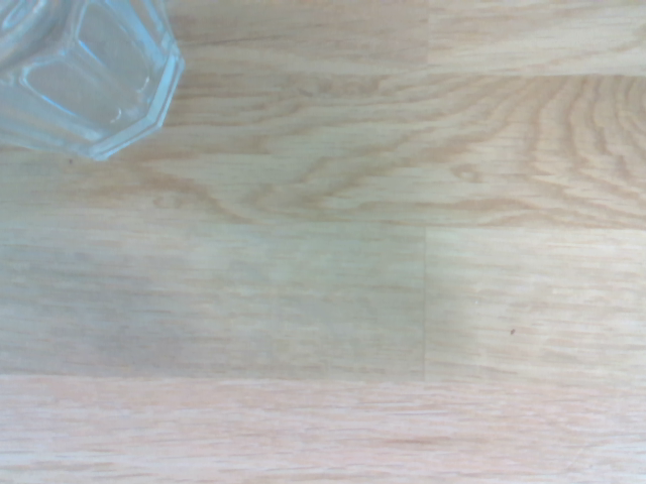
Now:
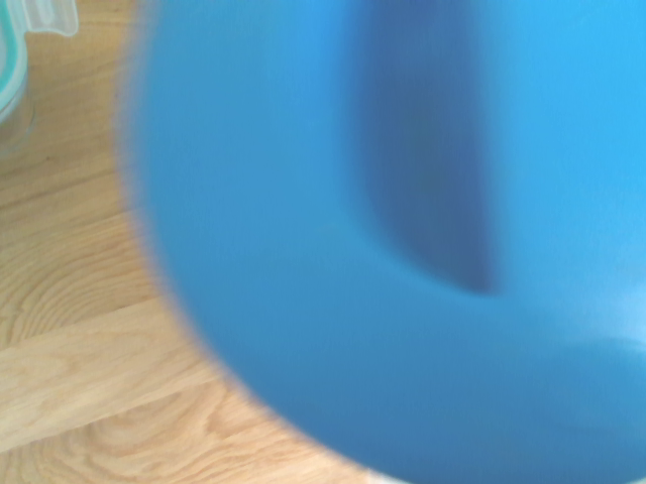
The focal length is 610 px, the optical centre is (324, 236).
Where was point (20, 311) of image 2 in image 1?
out of view
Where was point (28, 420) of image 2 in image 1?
[615, 45]
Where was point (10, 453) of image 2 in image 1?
[581, 80]
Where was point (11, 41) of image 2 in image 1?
out of view
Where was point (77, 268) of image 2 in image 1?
out of view
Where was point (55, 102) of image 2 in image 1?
out of view
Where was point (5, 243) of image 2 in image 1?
out of view
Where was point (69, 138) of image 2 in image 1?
out of view
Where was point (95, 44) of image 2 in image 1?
out of view
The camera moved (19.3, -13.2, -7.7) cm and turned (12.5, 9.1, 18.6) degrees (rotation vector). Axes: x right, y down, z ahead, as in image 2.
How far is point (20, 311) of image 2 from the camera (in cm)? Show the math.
In image 1: out of view, so can't triangulate
Depth by eye ≈ 32.3 cm
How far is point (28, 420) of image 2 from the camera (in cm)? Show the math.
In image 1: (615, 45)
Lens distortion: small
With the camera's turn undone = (615, 45) rotated by (-12.5, -9.1, -18.6) degrees = (446, 129)
Disparity in x = 446 - 28 = 418 px
Pixels from centre = 446 - 324 = 122 px
Depth = (focal length · move right - pixels from centre · move ahead) / disparity = (610 · 19.3 - 122 · (-7.7)) / 418 = (11773 - (-939.4)) / 418 = 12712.4 / 418 = 30.4 cm
